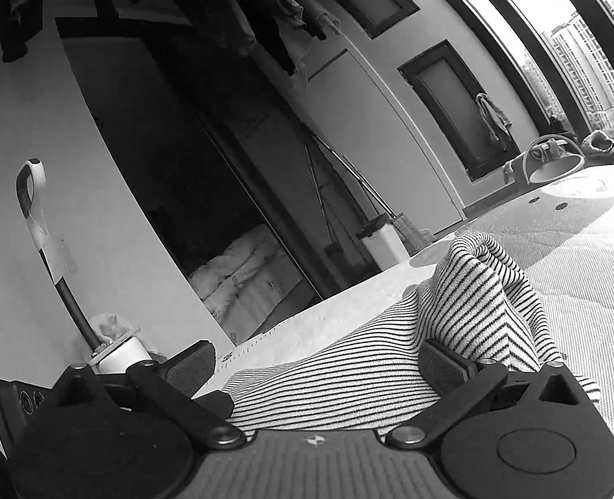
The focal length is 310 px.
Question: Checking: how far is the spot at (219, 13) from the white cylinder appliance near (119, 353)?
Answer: Best guess: 1.68 meters.

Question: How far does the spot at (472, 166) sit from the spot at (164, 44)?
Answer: I get 2.30 meters.

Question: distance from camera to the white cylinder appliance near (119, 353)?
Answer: Around 0.48 meters.

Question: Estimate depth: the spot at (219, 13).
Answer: That's 1.29 meters.

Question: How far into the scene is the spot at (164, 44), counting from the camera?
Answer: It's 1.58 meters away.

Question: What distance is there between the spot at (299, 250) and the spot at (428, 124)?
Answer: 1.34 meters or so.

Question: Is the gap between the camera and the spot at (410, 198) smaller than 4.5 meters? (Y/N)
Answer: Y

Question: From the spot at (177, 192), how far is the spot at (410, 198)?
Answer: Just about 1.71 meters.

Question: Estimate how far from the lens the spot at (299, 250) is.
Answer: Around 1.69 meters.

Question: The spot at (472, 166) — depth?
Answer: The depth is 2.00 meters.

